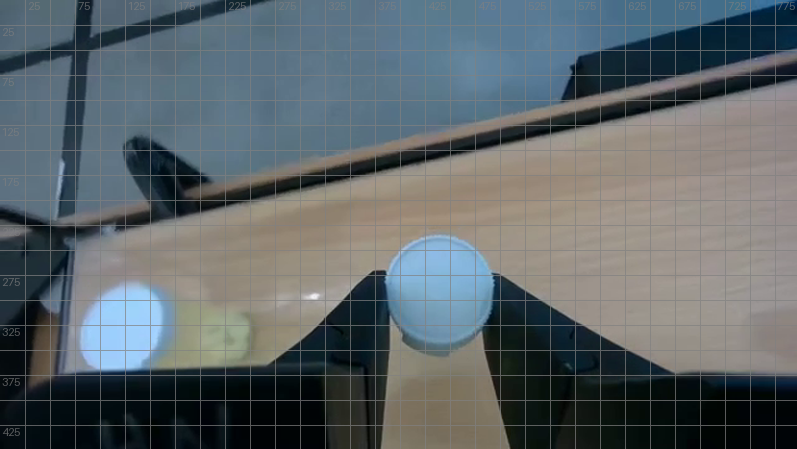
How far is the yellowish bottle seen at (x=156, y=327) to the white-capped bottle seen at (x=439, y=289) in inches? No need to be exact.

3

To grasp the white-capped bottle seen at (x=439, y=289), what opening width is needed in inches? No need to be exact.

1

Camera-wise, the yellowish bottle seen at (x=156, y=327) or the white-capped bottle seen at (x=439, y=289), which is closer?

white-capped bottle

